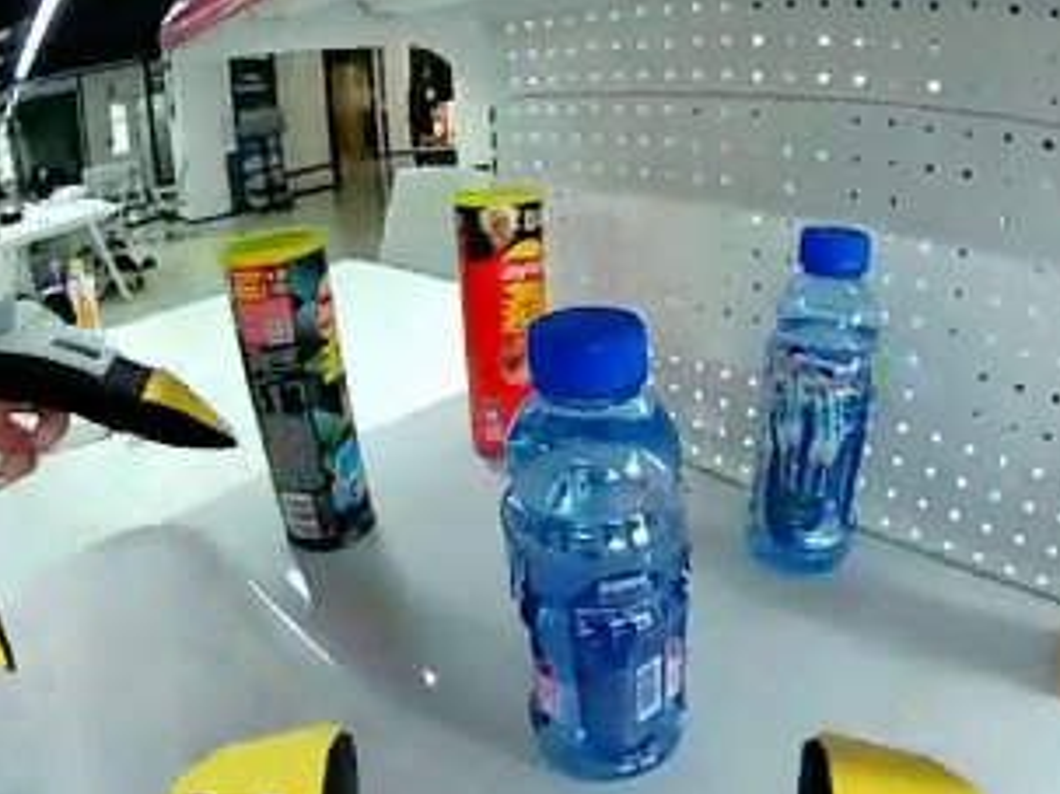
[request] If a visual-servo error is the slimmer blue bottle at (813, 403)'s pixel position minus the blue-capped drink bottle at (599, 561)'s, does the x part of that error point right or left?
A: right
B: left
[reply] A
[request] If your gaze crosses the photo side to side and lands on the slimmer blue bottle at (813, 403) later than the blue-capped drink bottle at (599, 561), which edge is it heading toward, right or left?
A: left
B: right
[reply] B
[request] Suppose the wrist-camera picture is spun 180 degrees. Of the slimmer blue bottle at (813, 403) or the blue-capped drink bottle at (599, 561), which ends up closer to the image's top?
A: the blue-capped drink bottle
B: the slimmer blue bottle
[reply] A
